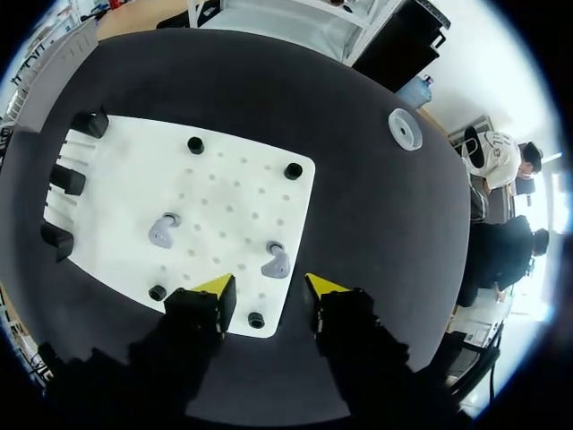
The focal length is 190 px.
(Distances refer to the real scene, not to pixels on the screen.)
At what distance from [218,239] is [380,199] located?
16.1cm

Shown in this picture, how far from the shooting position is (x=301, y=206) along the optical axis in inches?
6.02

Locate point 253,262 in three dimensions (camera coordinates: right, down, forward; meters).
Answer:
(-0.016, 0.041, 0.140)

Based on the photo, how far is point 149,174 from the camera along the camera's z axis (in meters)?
0.131

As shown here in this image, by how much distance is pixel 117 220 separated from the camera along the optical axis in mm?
120

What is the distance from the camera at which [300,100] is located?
174 mm

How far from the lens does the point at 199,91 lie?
15.4 centimetres

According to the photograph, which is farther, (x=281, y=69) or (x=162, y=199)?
(x=281, y=69)

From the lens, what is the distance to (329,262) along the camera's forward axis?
158 millimetres

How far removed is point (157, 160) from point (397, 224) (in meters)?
0.247

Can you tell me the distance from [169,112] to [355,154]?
0.630 feet

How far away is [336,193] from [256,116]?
0.336 ft

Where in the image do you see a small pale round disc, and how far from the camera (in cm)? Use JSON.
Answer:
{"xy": [405, 130], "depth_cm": 20.1}

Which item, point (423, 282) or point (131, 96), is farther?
point (423, 282)

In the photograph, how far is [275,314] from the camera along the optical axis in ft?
0.454

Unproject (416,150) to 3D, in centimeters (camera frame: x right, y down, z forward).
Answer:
(20.1, -8.4, 20.5)

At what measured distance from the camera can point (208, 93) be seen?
155mm
